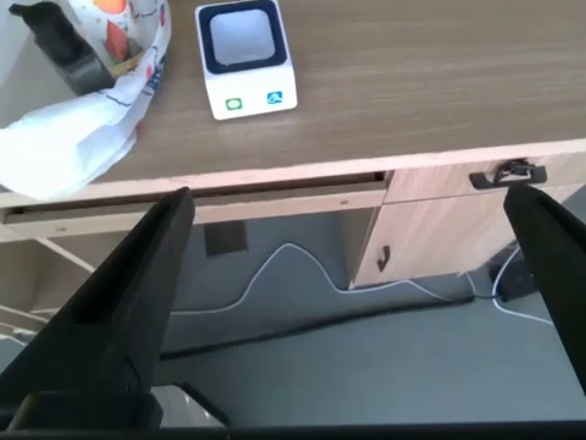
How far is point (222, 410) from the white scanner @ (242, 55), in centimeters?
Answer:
88.7 centimeters
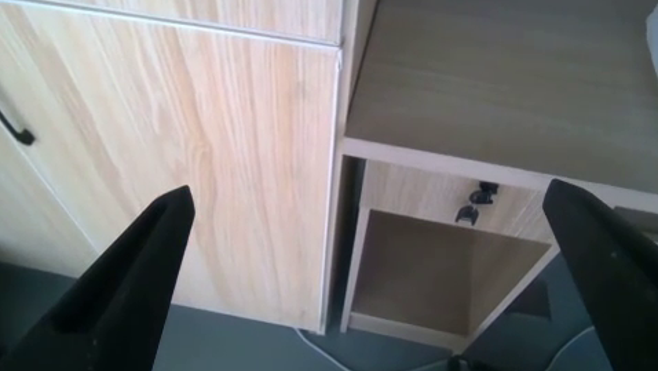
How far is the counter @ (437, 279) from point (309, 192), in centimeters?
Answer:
58.9 centimeters
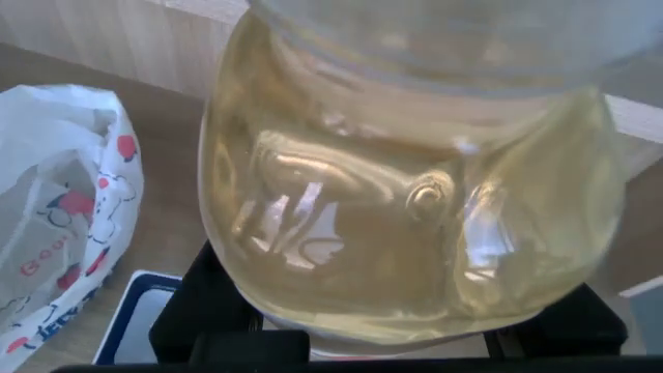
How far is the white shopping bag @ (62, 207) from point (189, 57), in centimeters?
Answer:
26.5 centimeters
